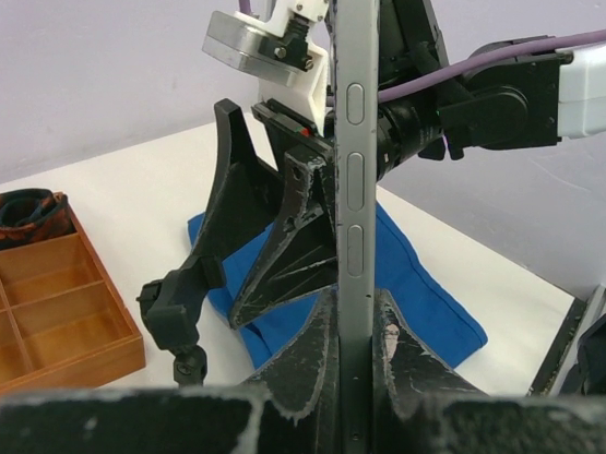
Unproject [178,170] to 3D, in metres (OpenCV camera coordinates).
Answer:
(-0.193, -0.088, 0.780)

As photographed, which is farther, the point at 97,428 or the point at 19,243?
the point at 19,243

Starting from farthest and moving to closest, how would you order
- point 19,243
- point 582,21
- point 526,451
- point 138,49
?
point 138,49 → point 582,21 → point 19,243 → point 526,451

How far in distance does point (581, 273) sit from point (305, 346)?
76.2 cm

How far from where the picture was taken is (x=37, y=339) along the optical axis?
49.9 cm

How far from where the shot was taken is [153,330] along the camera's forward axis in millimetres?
281

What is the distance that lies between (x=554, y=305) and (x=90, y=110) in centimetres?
74.7

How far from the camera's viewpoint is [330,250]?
0.989ft

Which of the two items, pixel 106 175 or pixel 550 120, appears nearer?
pixel 550 120

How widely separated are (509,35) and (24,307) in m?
0.683

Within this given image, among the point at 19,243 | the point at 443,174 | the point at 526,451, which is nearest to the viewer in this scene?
the point at 526,451

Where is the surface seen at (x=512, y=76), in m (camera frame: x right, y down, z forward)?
(0.128, -0.092, 0.276)

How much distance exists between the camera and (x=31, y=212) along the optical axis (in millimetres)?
574

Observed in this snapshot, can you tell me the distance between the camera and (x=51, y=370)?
42.4 centimetres

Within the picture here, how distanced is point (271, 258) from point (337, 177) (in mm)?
201

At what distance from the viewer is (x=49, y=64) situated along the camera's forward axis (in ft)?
2.220

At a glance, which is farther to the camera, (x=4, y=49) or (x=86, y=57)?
(x=86, y=57)

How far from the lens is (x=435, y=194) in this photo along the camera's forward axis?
83.9 cm

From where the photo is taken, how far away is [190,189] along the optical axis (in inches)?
29.25

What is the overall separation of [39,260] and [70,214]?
6.1 centimetres

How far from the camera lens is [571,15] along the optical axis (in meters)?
0.590

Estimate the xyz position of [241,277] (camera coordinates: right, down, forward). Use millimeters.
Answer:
(-70, 60, 566)

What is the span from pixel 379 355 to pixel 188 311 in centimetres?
22.7
